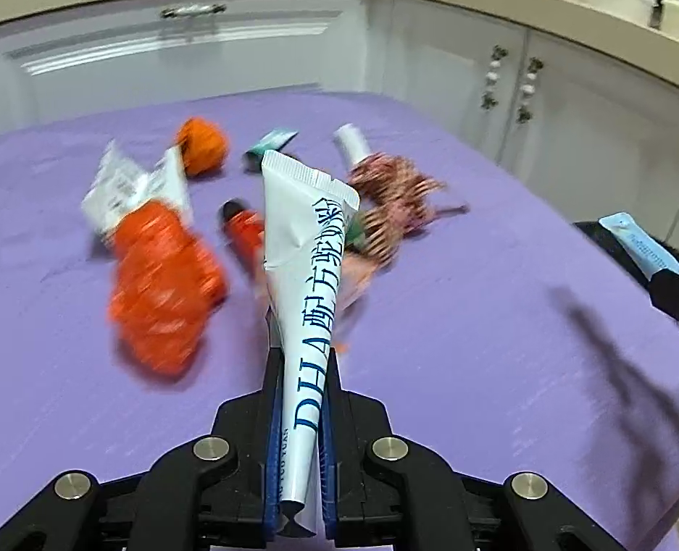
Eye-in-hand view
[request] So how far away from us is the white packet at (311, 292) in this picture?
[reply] Maybe 11.7cm.
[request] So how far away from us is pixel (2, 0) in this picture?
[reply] Maybe 44.7cm.
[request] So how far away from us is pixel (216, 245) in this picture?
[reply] Maybe 26.5cm.
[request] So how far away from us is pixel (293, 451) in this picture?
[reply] Maybe 8.6cm.
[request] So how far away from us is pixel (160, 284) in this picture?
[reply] Maybe 17.5cm.
